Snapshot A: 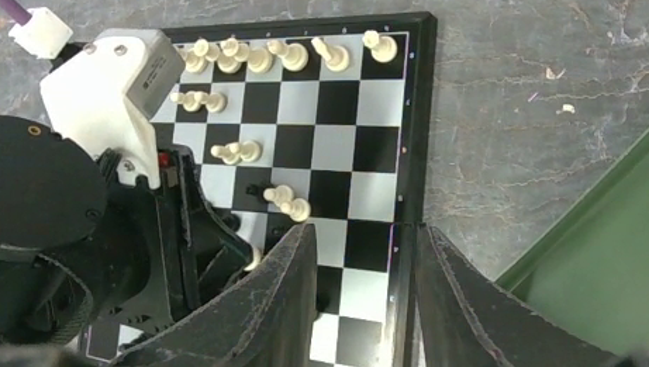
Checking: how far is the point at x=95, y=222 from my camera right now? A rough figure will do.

About 210 millimetres from the camera.

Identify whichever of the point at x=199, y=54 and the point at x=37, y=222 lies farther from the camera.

The point at x=199, y=54 lies farther out.

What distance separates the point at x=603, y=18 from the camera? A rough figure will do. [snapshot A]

I'd estimate 359 millimetres.

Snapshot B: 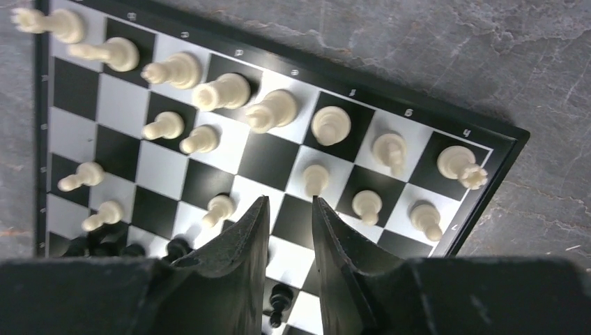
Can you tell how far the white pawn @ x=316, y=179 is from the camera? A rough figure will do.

That's 173 millimetres.

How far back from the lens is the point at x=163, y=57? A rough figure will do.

168 millimetres or so.

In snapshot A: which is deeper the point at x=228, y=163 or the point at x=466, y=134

The point at x=228, y=163 is further away.

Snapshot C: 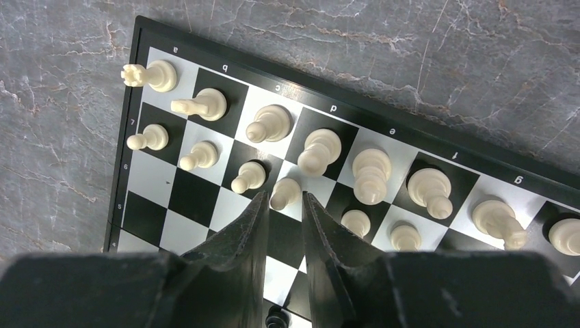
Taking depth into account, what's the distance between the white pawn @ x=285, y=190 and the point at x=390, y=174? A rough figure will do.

It comes to 56 millimetres.

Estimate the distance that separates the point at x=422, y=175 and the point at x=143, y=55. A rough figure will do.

Somewhere around 169 millimetres.

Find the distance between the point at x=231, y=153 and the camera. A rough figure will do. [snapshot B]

180 millimetres, roughly.

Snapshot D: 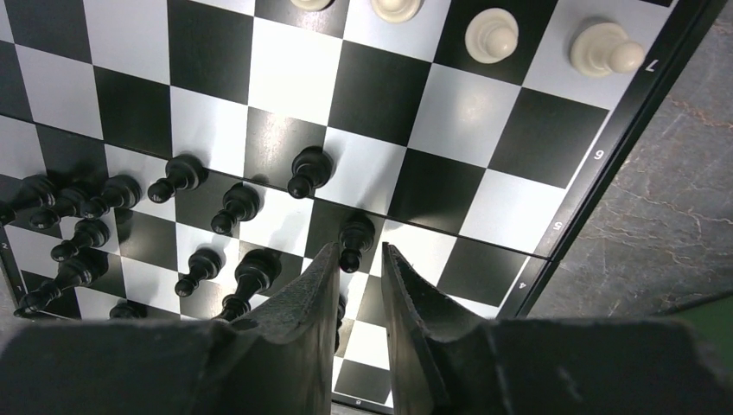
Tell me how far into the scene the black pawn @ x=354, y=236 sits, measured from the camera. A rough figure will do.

Close to 158 millimetres.

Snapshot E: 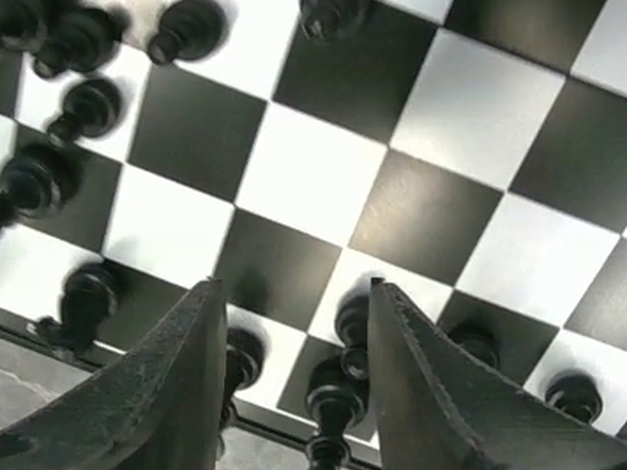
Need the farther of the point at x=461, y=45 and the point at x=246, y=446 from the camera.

The point at x=246, y=446 is the farther one.

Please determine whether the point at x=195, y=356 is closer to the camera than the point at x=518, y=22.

Yes.

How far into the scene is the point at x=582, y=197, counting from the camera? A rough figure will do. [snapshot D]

The camera is 143 millimetres from the point at x=582, y=197.

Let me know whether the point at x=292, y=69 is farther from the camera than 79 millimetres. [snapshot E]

Yes.

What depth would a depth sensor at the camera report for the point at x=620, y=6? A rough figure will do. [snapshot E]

The camera is 167 millimetres from the point at x=620, y=6.

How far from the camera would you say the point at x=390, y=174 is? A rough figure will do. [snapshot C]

I'd estimate 150 millimetres.

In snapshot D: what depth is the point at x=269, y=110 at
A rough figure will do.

143 millimetres or so.

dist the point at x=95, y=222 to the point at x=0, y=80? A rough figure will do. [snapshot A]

I get 488 millimetres.

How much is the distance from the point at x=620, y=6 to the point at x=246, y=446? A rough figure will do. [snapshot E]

They're about 188 millimetres apart.

